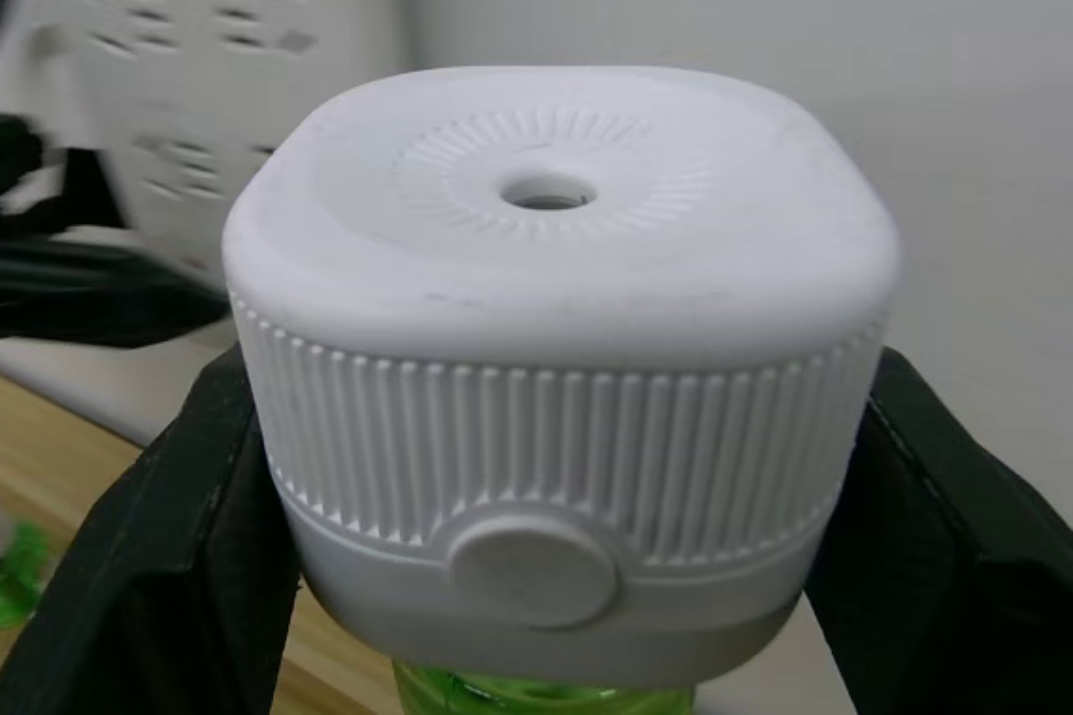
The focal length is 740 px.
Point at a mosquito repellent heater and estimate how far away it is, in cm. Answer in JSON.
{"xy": [562, 355], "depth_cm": 5.4}
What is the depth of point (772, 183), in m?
0.067
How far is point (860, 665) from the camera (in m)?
0.068
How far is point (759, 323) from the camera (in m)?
0.054
